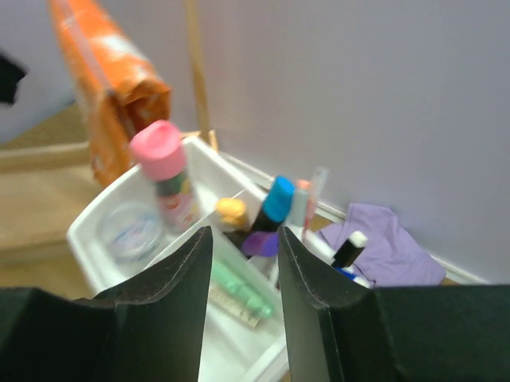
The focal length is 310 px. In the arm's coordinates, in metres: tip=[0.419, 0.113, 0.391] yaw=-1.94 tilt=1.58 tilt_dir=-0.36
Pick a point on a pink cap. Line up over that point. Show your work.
Pink cap: at (156, 146)
Going straight down, the gripper lands at: (235, 334)
Error right in the picture ≈ -0.073 m
Error up in the picture ≈ 0.114 m
Picture right, in the arm's axes = (cos(yaw), sin(yaw)) = (cos(-1.94), sin(-1.94)) = (-0.361, -0.933)
Picture up, in the arm's axes = (-sin(yaw), cos(yaw)) = (0.933, -0.361)
Move = error right * picture right + error up * picture up = -0.073 * (-0.361, -0.933) + 0.114 * (0.933, -0.361) = (0.133, 0.027) m
Goal = tip + move = (0.419, 0.113) + (0.133, 0.027) = (0.552, 0.140) m
Distance to move = sqrt(0.133^2 + 0.027^2) = 0.136 m
Lined up before the move (within 0.02 m)? 0.136 >= 0.02, so no
